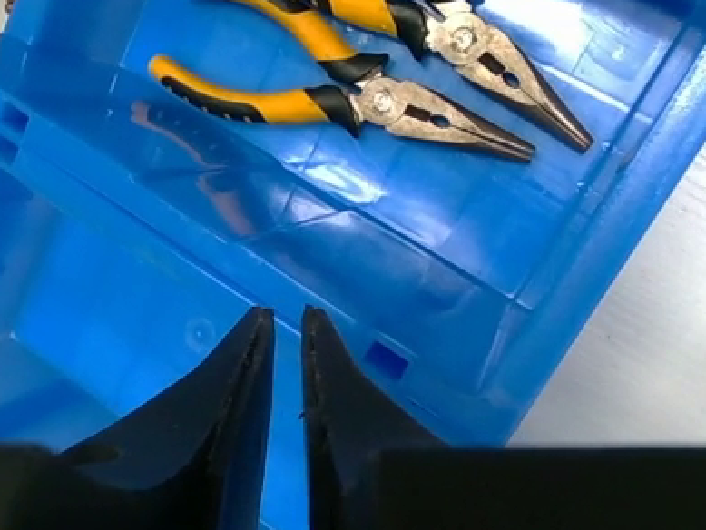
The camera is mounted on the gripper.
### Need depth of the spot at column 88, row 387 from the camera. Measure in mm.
around 351 mm

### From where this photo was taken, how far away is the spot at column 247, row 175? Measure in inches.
around 10.6 in

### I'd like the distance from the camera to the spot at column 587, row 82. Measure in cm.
around 26.2 cm

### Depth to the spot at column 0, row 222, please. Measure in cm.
around 31.1 cm

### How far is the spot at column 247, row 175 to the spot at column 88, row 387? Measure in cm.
around 15.6 cm

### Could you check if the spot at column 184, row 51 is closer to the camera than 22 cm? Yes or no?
no

